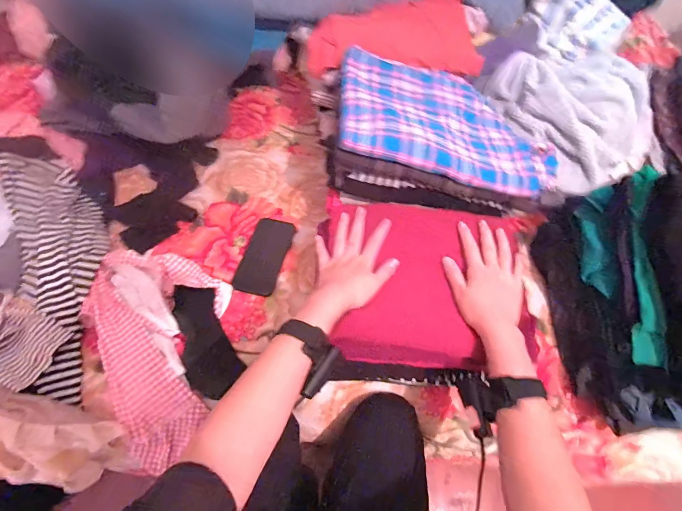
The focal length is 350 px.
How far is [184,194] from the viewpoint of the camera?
30.69 inches

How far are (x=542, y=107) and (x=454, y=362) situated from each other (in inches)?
20.82

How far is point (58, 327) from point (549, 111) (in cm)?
93.2

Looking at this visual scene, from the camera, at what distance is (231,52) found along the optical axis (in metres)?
0.84

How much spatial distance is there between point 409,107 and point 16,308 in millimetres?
713

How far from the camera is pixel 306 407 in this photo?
0.59m

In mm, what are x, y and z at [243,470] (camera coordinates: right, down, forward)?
(-87, 192, 316)

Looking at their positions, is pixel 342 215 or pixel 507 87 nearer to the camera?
pixel 342 215

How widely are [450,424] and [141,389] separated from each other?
0.50 meters

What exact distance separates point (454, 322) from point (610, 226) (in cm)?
29.0

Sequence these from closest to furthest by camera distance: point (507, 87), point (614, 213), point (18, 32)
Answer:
1. point (614, 213)
2. point (507, 87)
3. point (18, 32)

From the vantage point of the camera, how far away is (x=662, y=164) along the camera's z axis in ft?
2.47

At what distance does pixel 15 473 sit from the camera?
0.52m

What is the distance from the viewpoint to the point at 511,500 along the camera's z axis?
33.9cm

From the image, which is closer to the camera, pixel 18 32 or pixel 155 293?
pixel 155 293

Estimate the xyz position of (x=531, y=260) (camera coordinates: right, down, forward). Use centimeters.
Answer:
(37.3, 1.0, 68.4)

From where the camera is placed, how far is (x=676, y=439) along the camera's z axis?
0.55 metres

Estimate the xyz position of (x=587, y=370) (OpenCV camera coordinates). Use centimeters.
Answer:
(38.3, 17.9, 54.3)

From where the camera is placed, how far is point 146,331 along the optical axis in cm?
57.8

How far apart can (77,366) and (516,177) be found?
756 mm

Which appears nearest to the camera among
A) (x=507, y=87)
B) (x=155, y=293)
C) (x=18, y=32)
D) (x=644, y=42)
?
(x=155, y=293)

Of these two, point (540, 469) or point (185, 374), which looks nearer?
point (540, 469)

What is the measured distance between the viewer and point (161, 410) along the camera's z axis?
0.56m
